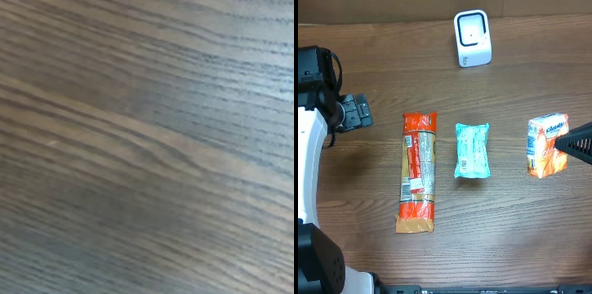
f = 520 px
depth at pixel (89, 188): 25.8 centimeters.
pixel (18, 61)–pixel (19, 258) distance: 10.1 centimeters.
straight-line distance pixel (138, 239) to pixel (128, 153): 4.4 centimeters.
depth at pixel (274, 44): 24.7 centimeters.
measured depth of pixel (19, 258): 26.4 centimeters.
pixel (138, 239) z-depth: 26.1 centimeters.
